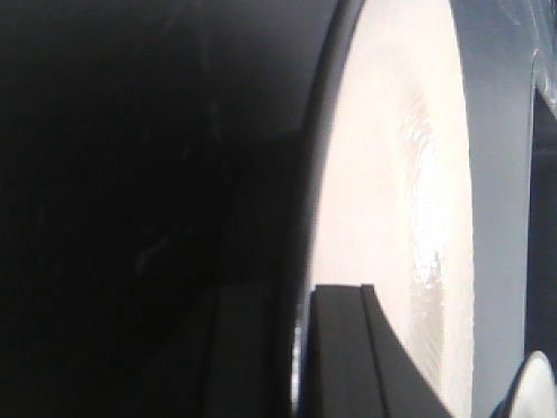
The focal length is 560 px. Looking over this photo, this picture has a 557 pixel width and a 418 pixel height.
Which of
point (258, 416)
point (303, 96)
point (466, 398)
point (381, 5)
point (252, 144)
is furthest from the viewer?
point (466, 398)

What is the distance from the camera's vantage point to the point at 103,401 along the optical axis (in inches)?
4.95

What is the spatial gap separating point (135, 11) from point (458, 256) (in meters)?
0.188

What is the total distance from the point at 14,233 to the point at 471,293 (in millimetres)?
238

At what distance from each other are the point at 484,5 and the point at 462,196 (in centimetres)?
24.1

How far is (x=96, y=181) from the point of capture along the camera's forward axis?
0.124 meters

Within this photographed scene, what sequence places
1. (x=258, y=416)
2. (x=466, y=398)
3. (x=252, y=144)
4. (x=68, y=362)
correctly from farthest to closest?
(x=466, y=398) → (x=252, y=144) → (x=68, y=362) → (x=258, y=416)

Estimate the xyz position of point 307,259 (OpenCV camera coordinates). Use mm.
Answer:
(5, 8, 89)

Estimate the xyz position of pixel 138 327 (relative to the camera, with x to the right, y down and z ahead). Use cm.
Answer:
(-3.3, 2.8, 13.3)

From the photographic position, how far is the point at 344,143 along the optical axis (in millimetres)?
169

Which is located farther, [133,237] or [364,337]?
[133,237]

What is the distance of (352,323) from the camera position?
0.093 meters

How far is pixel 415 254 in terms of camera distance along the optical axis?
23.2cm

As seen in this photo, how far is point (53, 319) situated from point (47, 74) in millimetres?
50

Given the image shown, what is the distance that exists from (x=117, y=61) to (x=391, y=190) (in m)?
0.117

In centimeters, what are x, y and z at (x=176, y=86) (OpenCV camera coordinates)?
(-2.6, -3.2, 14.3)

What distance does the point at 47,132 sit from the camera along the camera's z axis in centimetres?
11.5

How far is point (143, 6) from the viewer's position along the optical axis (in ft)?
0.437

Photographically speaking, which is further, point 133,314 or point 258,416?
point 133,314

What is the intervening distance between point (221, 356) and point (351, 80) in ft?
0.315

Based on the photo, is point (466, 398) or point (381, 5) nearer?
point (381, 5)

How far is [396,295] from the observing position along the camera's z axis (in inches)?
8.70

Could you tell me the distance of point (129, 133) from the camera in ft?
0.429
